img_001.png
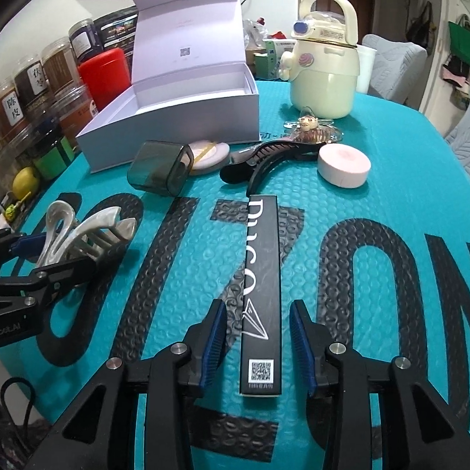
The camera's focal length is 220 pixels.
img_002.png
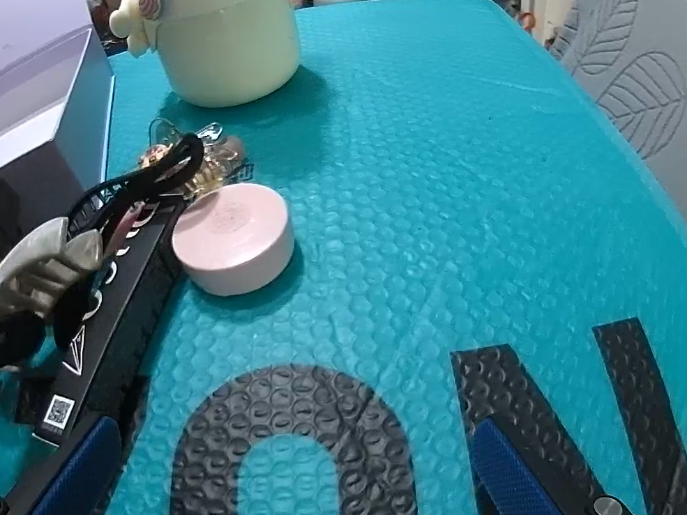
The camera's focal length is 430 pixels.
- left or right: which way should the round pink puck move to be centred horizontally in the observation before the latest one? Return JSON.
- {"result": "left"}
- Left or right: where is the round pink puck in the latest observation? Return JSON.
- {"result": "left"}
